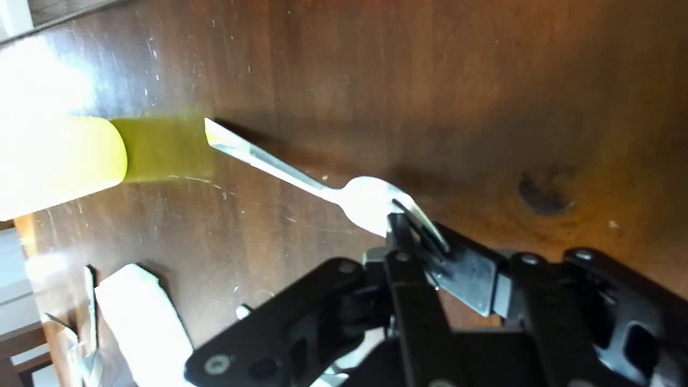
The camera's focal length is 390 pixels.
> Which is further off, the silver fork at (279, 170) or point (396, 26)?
silver fork at (279, 170)
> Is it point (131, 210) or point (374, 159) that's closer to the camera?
point (374, 159)
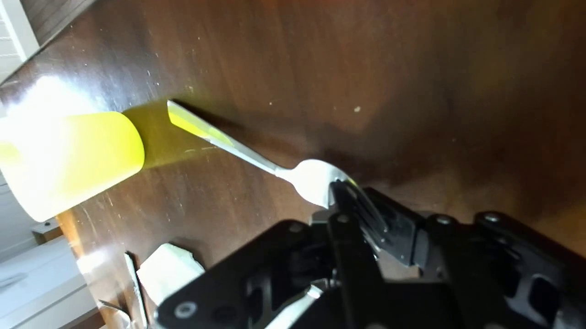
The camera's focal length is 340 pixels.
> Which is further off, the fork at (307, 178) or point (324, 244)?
fork at (307, 178)
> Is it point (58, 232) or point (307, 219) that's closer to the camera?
point (307, 219)
